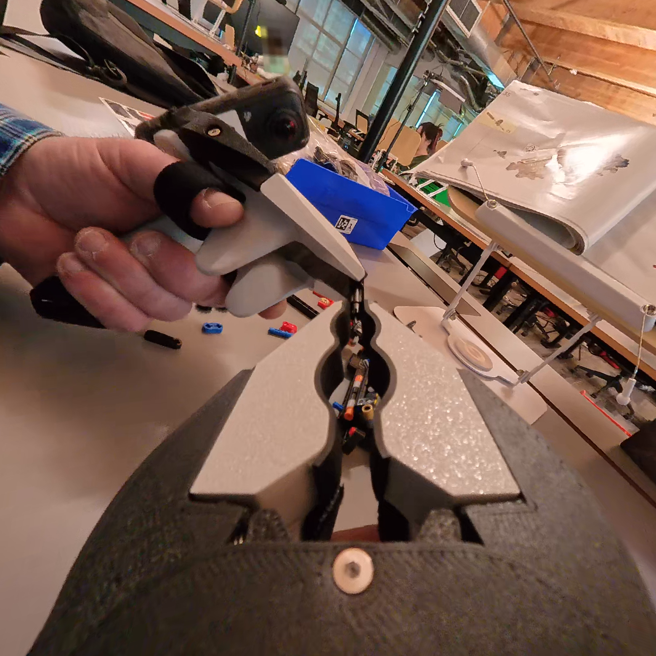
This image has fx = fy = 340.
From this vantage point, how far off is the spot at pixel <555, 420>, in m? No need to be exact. The spot at pixel <555, 420> sits about 0.44m away.
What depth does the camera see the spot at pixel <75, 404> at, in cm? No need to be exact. That's 19cm.
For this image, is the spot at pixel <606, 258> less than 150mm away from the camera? no
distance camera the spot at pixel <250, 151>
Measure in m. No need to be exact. I'd say 0.17m.
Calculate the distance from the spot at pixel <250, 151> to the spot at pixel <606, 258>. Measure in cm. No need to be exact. It's about 37cm.
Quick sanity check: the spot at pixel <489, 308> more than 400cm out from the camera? no
